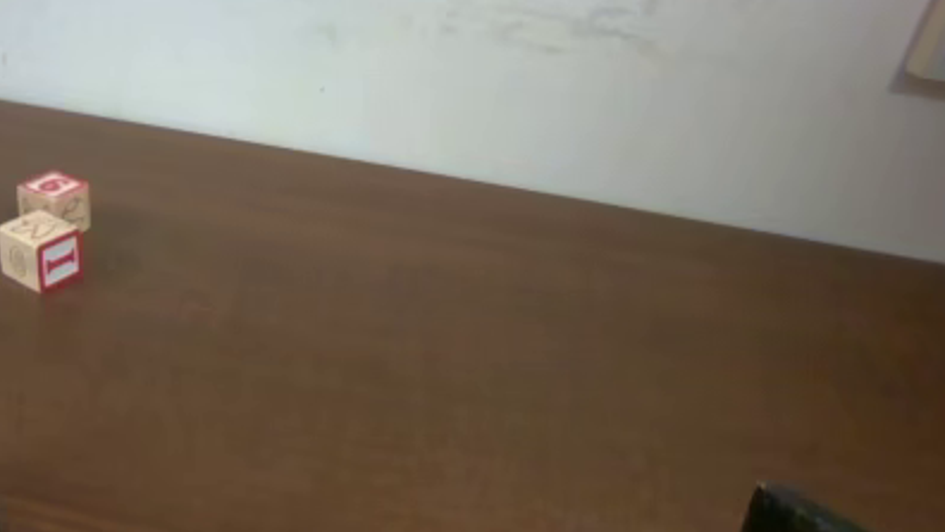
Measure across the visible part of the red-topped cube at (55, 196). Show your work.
True size ≈ 4.2 cm
Opposite edges: (17, 187), (89, 205)
Size in the image = √((89 - 17)² + (205 - 187)²) = 74 px
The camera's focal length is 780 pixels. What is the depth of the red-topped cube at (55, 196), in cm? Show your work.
Depth = focal length × true size / size in the image = 780 × 4.2 / 74 = 44.3 cm
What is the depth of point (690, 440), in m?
0.386
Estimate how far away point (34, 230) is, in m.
0.415
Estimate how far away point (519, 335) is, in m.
0.446
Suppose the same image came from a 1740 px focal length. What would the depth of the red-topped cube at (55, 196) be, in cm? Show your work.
Depth = focal length × true size / size in the image = 1740 × 4.2 / 74 = 98.8 cm
